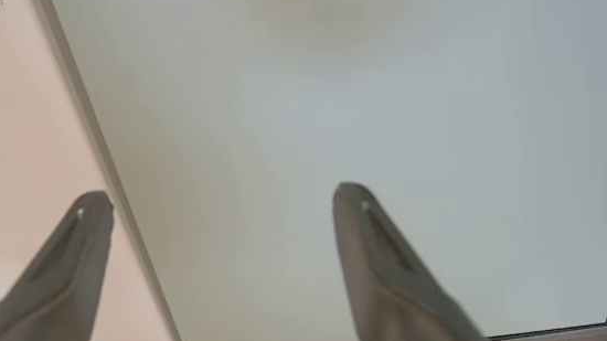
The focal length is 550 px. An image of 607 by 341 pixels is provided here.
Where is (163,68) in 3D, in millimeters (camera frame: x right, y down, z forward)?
(-96, -69, 352)

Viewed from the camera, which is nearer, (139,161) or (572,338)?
(139,161)

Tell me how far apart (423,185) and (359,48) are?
0.135 metres

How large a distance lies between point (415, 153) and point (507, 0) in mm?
126

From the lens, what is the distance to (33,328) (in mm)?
68

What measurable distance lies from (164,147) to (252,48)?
0.102 m

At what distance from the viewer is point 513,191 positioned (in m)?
0.456

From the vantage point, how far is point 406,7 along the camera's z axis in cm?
35.2

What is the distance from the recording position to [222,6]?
33.3 cm

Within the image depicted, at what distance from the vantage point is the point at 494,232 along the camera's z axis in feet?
1.583

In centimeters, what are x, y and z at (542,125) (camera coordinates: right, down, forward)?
(17.5, -3.4, 42.1)

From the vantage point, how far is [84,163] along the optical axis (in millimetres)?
389

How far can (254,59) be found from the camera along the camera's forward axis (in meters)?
0.358

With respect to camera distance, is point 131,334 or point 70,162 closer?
point 70,162

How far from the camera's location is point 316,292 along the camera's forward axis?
502mm

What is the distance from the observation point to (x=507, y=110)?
0.410m

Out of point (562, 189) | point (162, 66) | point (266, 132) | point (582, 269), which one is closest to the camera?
point (162, 66)

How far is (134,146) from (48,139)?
64 mm

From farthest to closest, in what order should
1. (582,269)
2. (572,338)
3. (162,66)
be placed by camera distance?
1. (572,338)
2. (582,269)
3. (162,66)

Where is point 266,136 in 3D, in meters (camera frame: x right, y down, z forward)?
(-0.028, -0.025, 0.395)

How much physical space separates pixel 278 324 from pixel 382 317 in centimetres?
45.9

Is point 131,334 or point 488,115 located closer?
point 488,115

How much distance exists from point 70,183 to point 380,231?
1.193 ft
